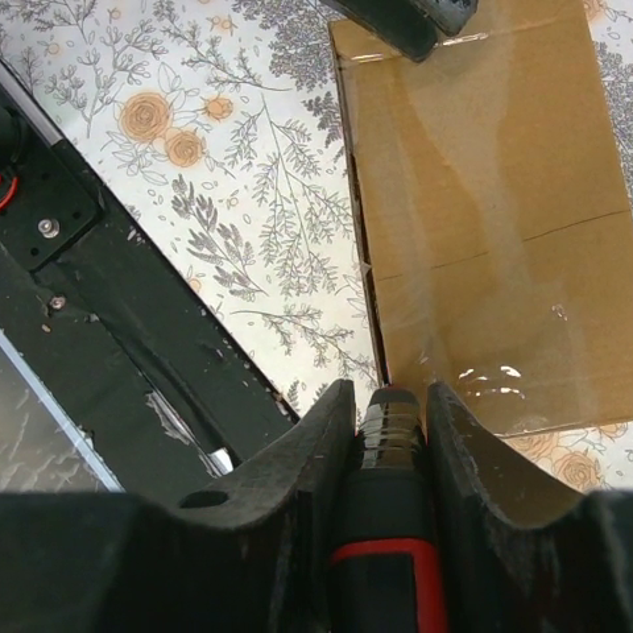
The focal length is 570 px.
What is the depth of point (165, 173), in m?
0.418
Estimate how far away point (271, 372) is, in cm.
39.5
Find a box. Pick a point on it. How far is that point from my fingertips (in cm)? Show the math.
Where the fingertips would meet: pixel (391, 393), depth: about 14.9 cm
Box: pixel (511, 309), depth: about 23.1 cm
Ahead = object depth - fingertip depth = 23.1 - 14.9 = 8.2 cm
Right of the fingertips: about 4.8 cm
Down from the fingertips: about -2.4 cm
Total distance = sqrt(ahead^2 + right^2 + down^2) = sqrt(8.2^2 + 4.8^2 + (-2.4)^2) = 9.8 cm
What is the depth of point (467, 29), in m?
0.248
